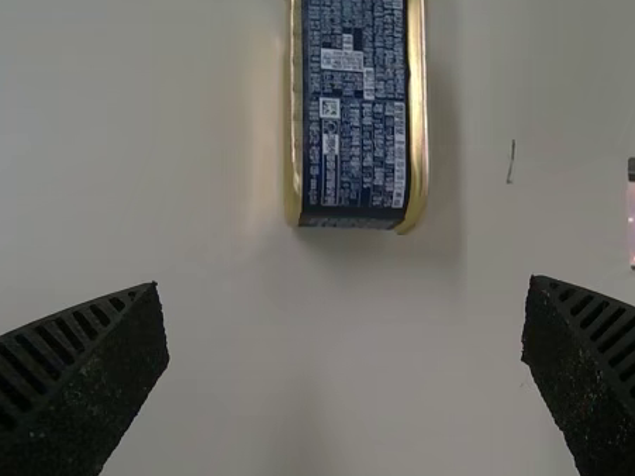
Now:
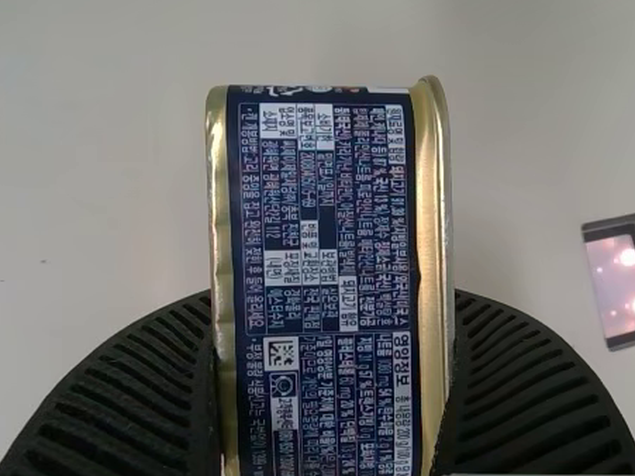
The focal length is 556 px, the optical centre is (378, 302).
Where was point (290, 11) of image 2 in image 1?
out of view
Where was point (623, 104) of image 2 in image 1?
out of view
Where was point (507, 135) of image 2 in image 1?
[579, 75]
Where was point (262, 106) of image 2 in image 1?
moved
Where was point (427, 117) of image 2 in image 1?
moved
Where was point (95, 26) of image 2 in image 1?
out of view
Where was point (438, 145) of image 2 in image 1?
moved
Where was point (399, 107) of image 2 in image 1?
moved
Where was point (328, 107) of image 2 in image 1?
moved
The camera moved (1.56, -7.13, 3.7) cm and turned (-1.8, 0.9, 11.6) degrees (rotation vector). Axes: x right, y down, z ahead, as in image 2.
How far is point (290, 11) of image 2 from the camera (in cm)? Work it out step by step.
Match in image 1: out of view, so can't triangulate
Depth ≈ 22.4 cm
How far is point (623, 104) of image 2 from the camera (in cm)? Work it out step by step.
Match in image 1: out of view, so can't triangulate
Depth ≈ 26.8 cm
